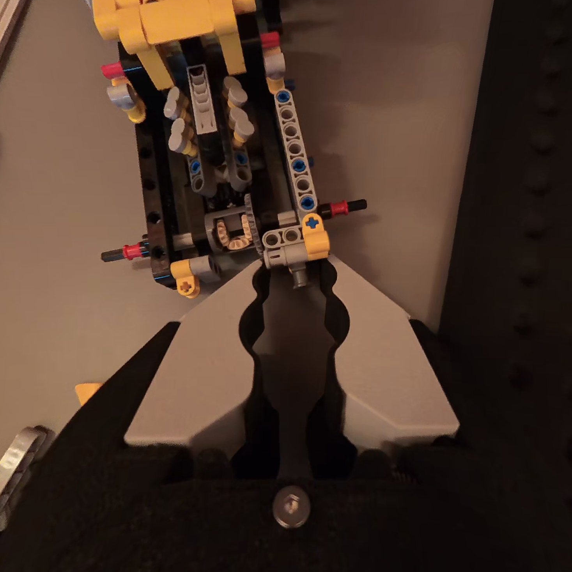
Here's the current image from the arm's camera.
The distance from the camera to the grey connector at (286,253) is 12 centimetres.
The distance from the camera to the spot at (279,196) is 15 centimetres.
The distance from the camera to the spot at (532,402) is 12 centimetres.
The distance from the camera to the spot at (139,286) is 16 centimetres.
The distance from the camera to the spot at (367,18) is 19 centimetres.
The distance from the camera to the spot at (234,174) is 13 centimetres.
